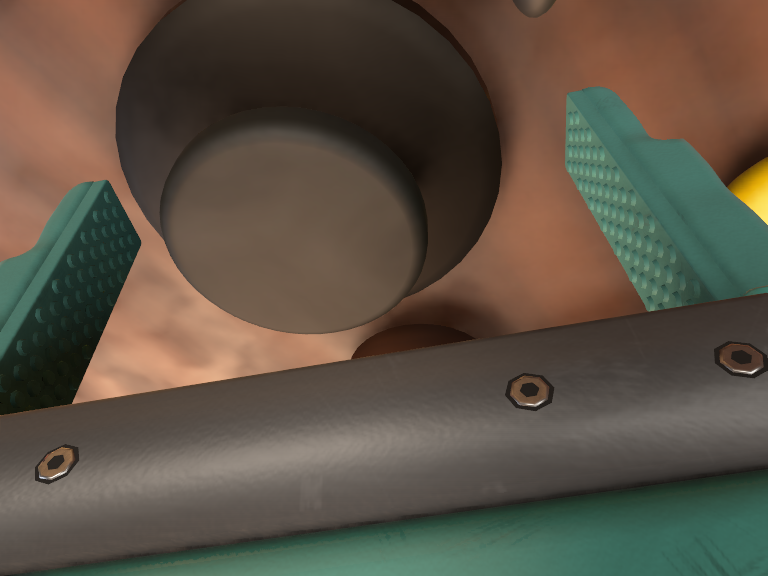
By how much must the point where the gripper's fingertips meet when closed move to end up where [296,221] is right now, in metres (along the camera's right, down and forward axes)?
(-0.010, 0.013, -0.004)

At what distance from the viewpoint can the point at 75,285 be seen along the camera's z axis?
12.6 centimetres

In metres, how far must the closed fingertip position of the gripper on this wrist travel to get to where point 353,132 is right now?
0.017

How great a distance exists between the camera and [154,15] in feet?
0.501

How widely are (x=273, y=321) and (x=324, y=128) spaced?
6.2 cm

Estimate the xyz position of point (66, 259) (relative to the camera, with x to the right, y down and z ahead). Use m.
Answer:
(-0.066, -0.006, 0.124)

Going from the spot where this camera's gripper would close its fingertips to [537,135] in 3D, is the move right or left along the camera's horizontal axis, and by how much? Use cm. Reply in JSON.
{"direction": "right", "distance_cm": 5.5}

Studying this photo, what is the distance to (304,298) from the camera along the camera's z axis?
0.163 meters

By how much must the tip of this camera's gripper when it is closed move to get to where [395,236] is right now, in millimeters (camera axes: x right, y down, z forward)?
(14, 16, -2)

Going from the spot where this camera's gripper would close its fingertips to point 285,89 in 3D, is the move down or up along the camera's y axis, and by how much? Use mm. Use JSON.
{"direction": "up", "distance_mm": 21}

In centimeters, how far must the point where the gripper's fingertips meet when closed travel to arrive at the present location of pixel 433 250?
4.8

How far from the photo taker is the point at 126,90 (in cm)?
15.7

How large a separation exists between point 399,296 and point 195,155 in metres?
0.062

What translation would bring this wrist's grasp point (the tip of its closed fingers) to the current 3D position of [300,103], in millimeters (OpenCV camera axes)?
(-10, -19, 5)

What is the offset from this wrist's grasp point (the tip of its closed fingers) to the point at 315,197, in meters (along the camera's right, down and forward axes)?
(-0.005, 0.008, -0.009)

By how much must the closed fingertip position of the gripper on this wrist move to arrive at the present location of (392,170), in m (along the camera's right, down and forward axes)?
(0.013, 0.002, -0.013)

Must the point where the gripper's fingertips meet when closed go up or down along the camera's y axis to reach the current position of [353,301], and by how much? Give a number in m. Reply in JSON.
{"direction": "down", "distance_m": 0.032}

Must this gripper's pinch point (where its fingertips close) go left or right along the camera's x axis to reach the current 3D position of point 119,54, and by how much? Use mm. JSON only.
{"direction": "left", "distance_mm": 59}

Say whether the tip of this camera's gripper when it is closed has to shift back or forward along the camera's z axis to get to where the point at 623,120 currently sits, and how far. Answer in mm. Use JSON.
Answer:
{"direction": "back", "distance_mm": 26}

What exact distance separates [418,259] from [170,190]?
2.44 inches
